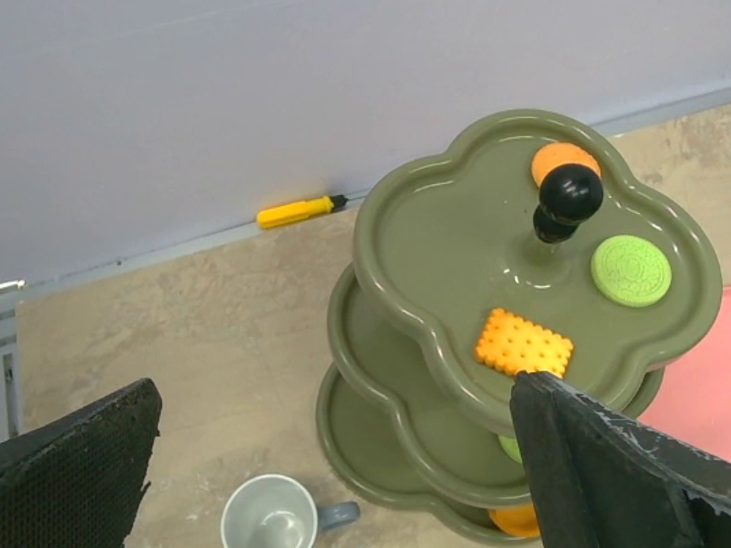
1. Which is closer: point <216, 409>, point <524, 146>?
point <524, 146>
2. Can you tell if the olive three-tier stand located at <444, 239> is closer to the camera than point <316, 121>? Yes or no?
yes
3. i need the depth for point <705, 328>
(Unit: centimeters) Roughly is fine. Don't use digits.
thirty-one centimetres
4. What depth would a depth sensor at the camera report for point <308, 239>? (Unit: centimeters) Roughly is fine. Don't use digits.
sixty-three centimetres
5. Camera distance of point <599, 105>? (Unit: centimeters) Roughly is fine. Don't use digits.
seventy centimetres
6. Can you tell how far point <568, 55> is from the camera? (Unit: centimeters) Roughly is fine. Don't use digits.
sixty-two centimetres
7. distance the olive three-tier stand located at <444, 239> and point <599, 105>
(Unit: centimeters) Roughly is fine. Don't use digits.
forty-seven centimetres
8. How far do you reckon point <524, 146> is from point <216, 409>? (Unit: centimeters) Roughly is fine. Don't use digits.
thirty-six centimetres
